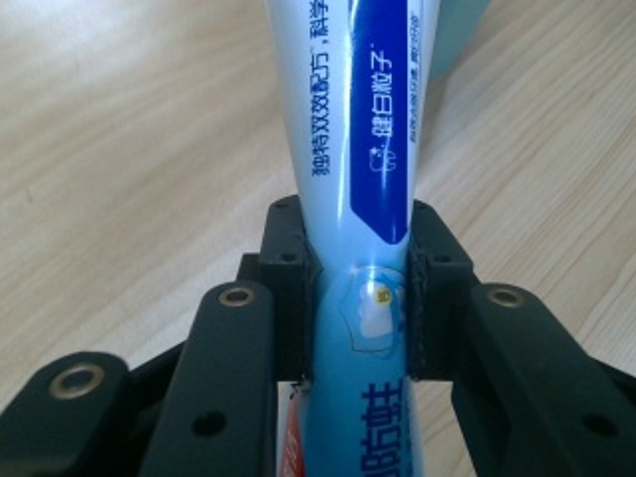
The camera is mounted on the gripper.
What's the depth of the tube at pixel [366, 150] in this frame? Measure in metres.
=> The tube at pixel [366, 150] sits about 0.079 m away.
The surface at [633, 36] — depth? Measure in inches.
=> About 10.1 in from the camera.
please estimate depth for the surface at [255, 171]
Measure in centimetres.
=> Roughly 21.6 cm from the viewpoint.
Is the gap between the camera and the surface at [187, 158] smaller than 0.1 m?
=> No
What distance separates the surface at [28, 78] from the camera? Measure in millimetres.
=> About 230 mm from the camera.
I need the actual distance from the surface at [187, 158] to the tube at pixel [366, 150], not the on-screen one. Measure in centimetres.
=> I get 15.8 cm.
